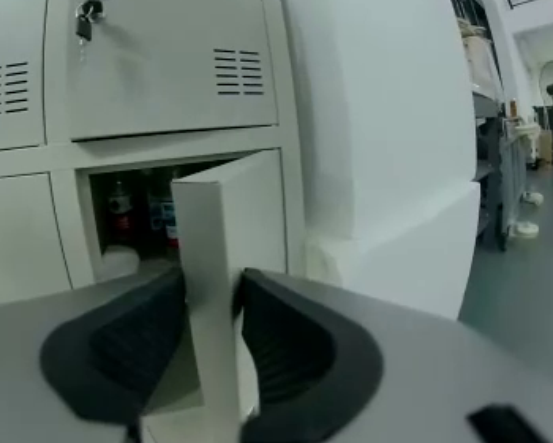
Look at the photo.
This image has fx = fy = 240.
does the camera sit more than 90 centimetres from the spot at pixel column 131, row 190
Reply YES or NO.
NO.

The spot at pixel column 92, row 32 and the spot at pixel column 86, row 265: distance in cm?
27

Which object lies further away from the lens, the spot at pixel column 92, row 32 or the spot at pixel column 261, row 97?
spot at pixel column 261, row 97

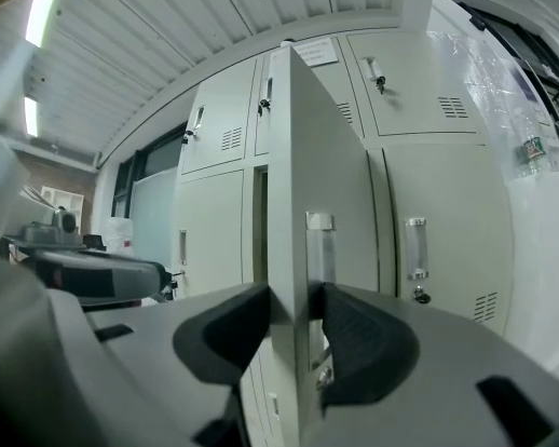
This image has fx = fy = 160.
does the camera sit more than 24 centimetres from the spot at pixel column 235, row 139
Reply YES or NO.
YES.

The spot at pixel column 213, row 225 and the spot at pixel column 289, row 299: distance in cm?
38

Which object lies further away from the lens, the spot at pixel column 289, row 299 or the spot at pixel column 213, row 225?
spot at pixel column 213, row 225

